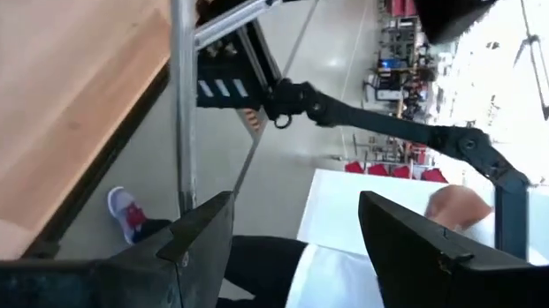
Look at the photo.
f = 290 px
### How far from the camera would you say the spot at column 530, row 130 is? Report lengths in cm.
369.0 centimetres

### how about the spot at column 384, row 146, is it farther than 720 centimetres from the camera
no

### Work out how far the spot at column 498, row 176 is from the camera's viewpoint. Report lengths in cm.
47.1 centimetres

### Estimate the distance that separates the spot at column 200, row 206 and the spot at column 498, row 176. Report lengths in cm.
55.0 centimetres

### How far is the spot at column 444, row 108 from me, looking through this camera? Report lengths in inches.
192.9 inches

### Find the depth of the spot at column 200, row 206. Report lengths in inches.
3.5 inches

